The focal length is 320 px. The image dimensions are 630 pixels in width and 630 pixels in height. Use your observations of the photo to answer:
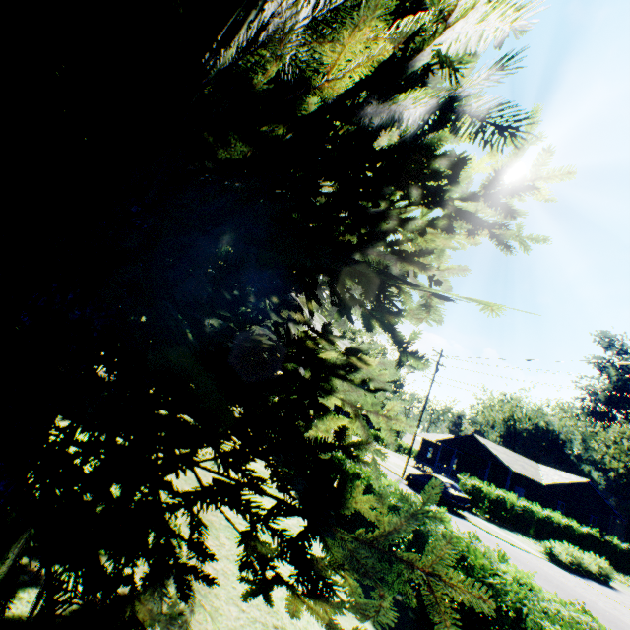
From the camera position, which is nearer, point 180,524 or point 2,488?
point 2,488

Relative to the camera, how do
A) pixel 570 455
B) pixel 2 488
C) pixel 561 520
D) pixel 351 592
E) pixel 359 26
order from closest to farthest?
pixel 359 26 < pixel 351 592 < pixel 2 488 < pixel 561 520 < pixel 570 455

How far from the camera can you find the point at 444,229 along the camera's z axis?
12.3 ft

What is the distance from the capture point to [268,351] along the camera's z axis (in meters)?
4.88

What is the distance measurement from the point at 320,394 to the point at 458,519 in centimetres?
1971

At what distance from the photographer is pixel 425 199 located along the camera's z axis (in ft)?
13.1

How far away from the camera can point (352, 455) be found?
2893mm

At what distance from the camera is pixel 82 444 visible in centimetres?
318

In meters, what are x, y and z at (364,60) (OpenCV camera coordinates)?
(0.36, -1.83, 2.27)

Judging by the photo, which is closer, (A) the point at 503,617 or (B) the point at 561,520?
(A) the point at 503,617

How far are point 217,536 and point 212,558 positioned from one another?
180 inches

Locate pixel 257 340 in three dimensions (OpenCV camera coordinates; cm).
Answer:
(-83, 36, 454)

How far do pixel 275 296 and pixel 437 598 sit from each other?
3.58 meters

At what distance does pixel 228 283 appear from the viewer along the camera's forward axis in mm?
4773

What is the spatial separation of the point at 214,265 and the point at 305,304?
1.56 metres

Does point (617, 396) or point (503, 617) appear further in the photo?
point (617, 396)

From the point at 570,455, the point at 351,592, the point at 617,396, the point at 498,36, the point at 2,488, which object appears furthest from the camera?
the point at 570,455

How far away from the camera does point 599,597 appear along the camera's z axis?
47.4 ft

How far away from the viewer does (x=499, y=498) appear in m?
25.9

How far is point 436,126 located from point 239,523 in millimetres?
8183

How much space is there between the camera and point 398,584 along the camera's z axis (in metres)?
2.21

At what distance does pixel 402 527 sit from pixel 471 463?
47183mm

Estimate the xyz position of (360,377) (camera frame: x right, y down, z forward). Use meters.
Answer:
(0.77, 1.06, 5.33)
